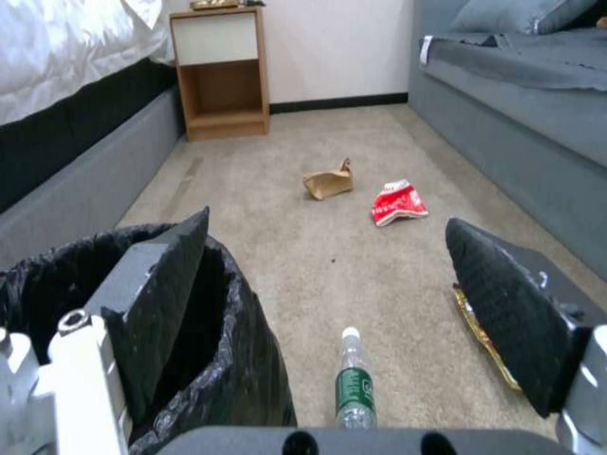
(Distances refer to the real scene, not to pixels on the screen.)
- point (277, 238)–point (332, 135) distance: 74.1cm
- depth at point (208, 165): 129.0cm
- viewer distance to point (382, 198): 90.3cm
